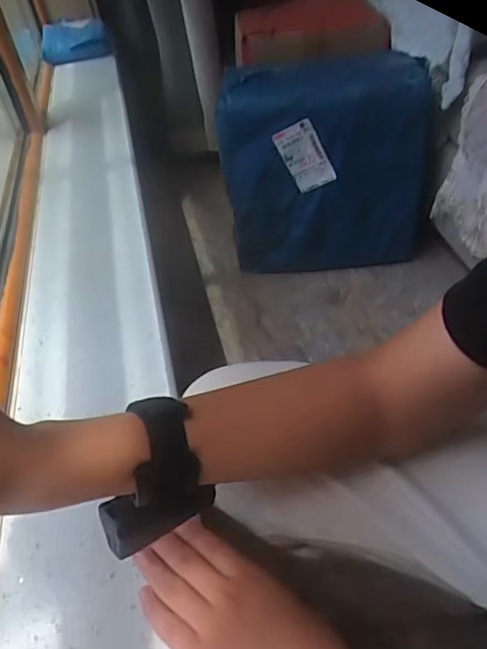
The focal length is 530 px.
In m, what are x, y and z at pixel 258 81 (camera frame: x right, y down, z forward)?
(0.027, -0.438, 0.949)

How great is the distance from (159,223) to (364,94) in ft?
2.54

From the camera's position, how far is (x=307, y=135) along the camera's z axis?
37.12 inches

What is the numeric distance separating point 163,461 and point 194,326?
3.768ft

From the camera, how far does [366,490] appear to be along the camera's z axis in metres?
0.38

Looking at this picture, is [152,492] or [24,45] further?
[24,45]

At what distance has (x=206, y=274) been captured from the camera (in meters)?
1.20

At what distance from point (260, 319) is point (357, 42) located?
57.3 cm

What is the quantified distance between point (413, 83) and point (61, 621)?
0.94 meters

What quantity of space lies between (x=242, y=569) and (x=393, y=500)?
0.387 feet

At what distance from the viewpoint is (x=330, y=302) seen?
111.8cm

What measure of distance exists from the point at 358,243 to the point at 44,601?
2.970ft

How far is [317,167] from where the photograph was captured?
0.98 m

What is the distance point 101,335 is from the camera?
604 millimetres

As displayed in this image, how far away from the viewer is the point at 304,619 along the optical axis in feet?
1.02

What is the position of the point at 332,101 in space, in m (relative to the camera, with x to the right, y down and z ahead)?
(0.158, -0.395, 0.929)

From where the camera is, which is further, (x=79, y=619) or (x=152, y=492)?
(x=79, y=619)

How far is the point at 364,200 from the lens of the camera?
1.04 metres

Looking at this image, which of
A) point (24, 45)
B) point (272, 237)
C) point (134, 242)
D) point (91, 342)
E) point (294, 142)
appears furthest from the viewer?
point (24, 45)

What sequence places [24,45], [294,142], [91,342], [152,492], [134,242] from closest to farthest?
[152,492] → [91,342] → [134,242] → [294,142] → [24,45]

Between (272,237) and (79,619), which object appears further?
(272,237)

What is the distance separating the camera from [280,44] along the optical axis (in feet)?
3.50

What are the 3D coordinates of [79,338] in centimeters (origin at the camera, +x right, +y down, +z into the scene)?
(-18.7, 1.6, 59.6)
